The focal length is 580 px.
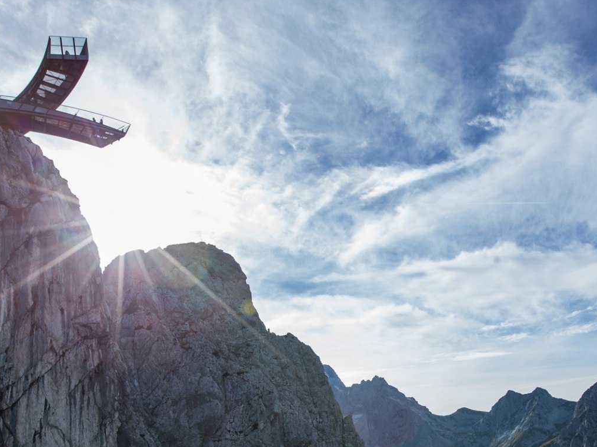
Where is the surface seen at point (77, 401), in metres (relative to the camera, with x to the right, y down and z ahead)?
(-18.92, 15.33, 50.90)

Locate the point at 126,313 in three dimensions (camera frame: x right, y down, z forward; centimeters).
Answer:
(-2211, 1178, 7666)

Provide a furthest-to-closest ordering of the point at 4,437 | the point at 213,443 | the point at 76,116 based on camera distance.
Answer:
1. the point at 213,443
2. the point at 76,116
3. the point at 4,437

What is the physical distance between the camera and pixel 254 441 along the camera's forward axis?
70563mm

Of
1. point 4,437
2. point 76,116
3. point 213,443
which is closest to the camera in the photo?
point 4,437

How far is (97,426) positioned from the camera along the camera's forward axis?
175 ft

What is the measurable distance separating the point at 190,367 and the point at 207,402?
4999 mm

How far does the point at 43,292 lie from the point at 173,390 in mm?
26486

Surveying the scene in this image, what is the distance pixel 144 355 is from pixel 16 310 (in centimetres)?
2856

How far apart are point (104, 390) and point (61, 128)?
24319 mm

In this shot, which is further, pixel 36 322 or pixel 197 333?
pixel 197 333

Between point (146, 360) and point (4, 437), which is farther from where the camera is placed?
point (146, 360)

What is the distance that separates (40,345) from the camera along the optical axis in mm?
47244

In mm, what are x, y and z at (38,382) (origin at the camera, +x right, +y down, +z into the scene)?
(-20105, 12414, 46335)

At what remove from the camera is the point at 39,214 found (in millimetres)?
50209

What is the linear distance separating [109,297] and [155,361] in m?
9.76

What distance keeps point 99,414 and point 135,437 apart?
749cm

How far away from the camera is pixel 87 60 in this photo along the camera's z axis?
167ft

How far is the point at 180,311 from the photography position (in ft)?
259

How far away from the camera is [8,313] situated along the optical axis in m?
44.4

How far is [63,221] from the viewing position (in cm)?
5391

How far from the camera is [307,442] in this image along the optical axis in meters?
74.9

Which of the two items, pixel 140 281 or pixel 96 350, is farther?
pixel 140 281
